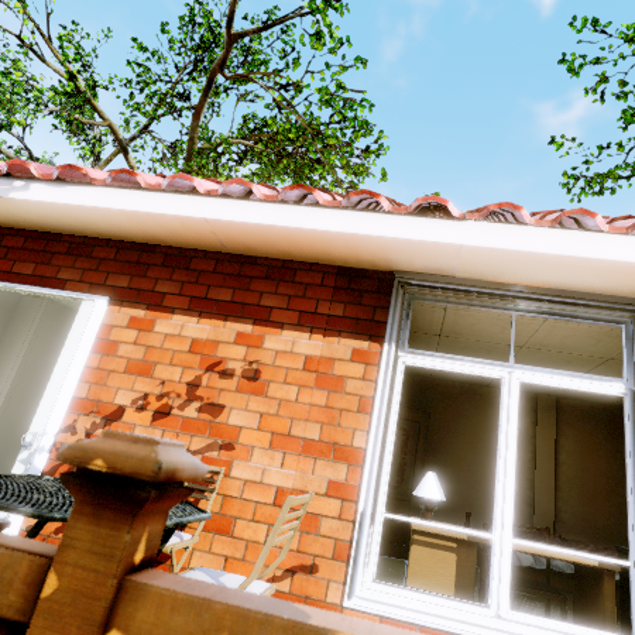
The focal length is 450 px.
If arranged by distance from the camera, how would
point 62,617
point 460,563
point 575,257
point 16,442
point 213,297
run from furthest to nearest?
1. point 16,442
2. point 213,297
3. point 460,563
4. point 575,257
5. point 62,617

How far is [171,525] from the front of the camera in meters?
2.14

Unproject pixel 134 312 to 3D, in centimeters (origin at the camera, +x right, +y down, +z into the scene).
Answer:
(-160, -6, 416)

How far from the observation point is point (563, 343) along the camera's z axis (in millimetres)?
4926

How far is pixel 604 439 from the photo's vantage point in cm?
725

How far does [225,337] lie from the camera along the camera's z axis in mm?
3915

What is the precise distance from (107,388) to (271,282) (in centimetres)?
160

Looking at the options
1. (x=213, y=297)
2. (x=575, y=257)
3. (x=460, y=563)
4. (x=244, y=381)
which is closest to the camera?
(x=575, y=257)

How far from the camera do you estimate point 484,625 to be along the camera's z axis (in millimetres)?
2904

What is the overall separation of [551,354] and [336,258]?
10.9 feet

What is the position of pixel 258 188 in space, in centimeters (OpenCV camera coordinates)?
(-45, -102, 356)

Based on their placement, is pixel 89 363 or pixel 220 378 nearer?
pixel 220 378

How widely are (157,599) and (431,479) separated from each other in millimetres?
3311

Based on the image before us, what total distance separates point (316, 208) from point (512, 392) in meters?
2.06

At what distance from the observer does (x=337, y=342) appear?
12.2 feet

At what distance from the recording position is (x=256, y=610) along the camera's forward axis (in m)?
0.56

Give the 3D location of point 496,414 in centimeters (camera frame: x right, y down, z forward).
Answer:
(312, 167, 772)

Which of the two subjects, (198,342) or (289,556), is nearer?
(289,556)

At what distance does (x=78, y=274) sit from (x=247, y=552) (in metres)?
2.89

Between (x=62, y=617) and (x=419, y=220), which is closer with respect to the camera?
(x=62, y=617)

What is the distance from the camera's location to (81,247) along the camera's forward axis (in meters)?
4.50

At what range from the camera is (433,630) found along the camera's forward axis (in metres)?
2.97

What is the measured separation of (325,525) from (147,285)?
2548 millimetres
